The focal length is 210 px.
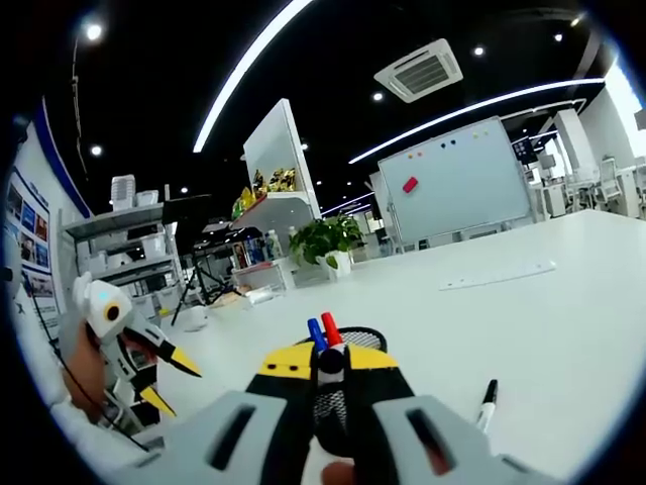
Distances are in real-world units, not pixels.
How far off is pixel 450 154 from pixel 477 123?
275 millimetres

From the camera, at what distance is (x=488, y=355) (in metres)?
0.176

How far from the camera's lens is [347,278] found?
93.2 cm

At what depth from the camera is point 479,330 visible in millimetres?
231

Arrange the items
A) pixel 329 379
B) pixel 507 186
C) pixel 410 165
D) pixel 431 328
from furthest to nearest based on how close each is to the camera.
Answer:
pixel 410 165 → pixel 507 186 → pixel 431 328 → pixel 329 379

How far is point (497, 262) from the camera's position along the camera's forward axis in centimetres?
45.5

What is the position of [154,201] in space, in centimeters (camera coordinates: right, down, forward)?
(-197.6, -45.7, 168.8)

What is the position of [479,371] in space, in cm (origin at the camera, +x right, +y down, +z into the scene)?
(15.9, 14.0, 15.9)

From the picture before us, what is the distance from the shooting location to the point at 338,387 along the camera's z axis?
0.106 metres

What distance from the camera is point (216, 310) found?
96.5 centimetres

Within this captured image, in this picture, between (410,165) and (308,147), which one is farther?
(308,147)

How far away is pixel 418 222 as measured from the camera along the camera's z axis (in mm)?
1289

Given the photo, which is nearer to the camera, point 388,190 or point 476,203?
point 476,203

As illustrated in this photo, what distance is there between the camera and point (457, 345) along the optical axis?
226 millimetres

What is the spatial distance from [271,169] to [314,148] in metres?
2.591

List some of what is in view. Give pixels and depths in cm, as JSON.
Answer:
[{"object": "marker", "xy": [330, 365], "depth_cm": 10.0}]

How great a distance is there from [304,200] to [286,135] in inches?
20.56

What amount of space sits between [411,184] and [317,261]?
769 millimetres
